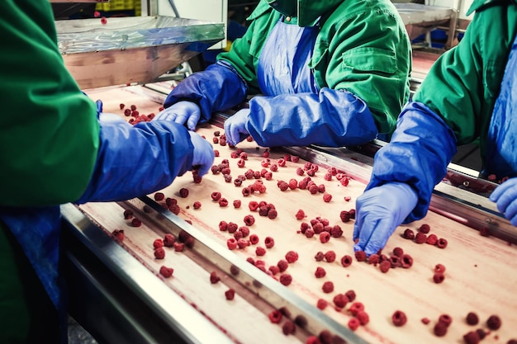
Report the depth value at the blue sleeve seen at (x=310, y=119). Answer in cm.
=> 182.5 centimetres, roughly.
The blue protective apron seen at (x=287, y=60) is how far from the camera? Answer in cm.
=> It's 207.0 centimetres away.
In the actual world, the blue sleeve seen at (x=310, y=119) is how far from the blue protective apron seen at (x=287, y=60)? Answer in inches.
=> It comes to 12.4 inches.
